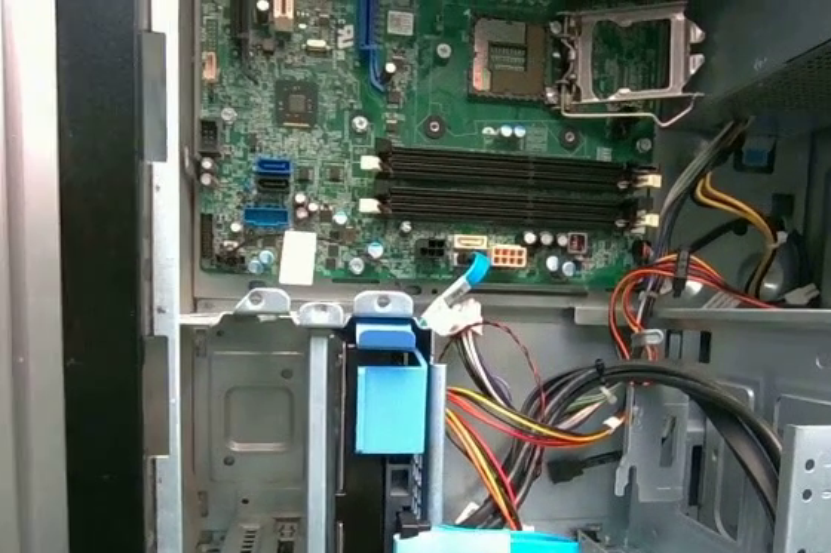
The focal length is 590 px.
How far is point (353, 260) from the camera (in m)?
0.308
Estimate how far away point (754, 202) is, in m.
0.351
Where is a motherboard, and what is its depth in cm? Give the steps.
Location: (383, 141)
Edges: (199, 143), (652, 143)
Apparent size = 652 - 199 = 453 px
Real size ≈ 24.3 cm
Depth = focal length × real size / apparent size = 590 × 24.3 / 453 = 31.6 cm
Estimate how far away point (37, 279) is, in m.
0.307
